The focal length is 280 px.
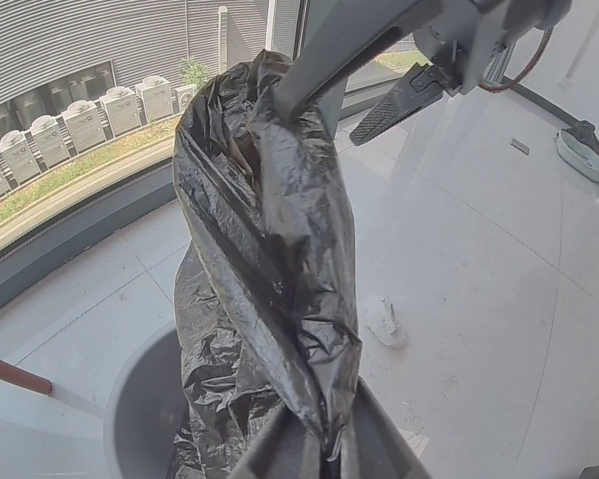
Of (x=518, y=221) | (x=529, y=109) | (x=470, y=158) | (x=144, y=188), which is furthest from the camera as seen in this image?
(x=529, y=109)

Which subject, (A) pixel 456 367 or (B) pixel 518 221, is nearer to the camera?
(A) pixel 456 367

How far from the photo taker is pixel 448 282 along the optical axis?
618mm

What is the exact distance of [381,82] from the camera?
128.3cm

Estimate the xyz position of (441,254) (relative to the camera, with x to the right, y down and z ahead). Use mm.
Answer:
(358, 40, 669)

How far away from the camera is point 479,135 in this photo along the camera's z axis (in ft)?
3.893

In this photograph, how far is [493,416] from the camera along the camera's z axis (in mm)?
423

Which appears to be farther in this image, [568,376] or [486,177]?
[486,177]

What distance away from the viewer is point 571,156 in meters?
1.198

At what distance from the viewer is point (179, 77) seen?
1.953 ft

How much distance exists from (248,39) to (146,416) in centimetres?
80.9

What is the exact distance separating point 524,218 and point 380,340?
74.5cm

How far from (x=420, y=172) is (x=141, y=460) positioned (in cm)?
97.9

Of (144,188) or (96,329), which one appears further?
(144,188)

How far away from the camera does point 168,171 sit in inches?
26.57

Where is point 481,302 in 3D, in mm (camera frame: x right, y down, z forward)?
(428, 153, 590)

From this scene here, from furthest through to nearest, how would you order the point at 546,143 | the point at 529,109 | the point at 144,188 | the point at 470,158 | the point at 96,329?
the point at 529,109
the point at 546,143
the point at 470,158
the point at 144,188
the point at 96,329

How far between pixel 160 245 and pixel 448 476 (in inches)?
27.96

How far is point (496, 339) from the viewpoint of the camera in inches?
20.80

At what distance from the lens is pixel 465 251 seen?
2.246 feet

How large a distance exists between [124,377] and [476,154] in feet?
4.346

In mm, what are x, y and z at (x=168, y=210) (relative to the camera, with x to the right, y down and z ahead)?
(-319, -68, 661)

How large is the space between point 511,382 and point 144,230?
86.9cm
